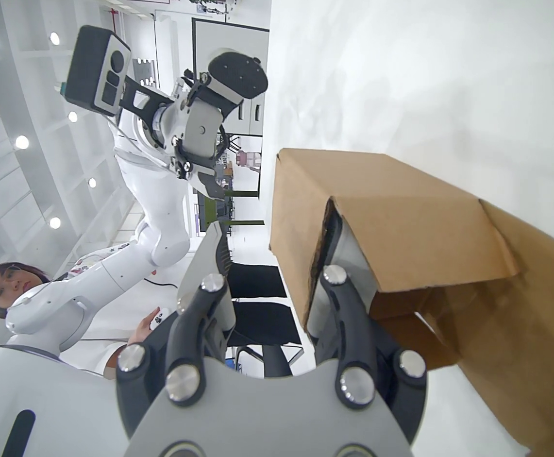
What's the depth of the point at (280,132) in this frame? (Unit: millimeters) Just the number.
427
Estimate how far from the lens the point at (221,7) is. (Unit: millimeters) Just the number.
3863
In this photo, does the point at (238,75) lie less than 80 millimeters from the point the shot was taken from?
No.
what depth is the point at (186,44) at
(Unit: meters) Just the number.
4.916
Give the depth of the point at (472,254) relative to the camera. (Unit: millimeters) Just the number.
79
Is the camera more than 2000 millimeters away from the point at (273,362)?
No.
